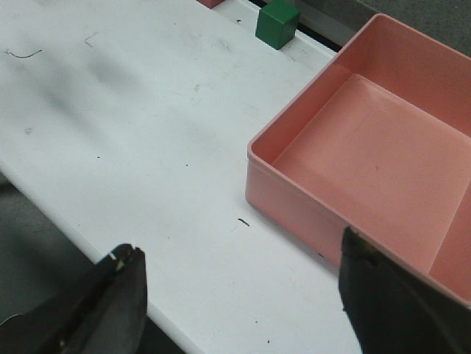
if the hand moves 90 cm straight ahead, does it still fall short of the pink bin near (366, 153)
no
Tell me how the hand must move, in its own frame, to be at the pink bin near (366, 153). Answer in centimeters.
17.7 to the right, 8.4 down and 37.6 forward
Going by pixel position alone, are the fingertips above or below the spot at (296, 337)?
above
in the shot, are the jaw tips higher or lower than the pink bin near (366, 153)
lower
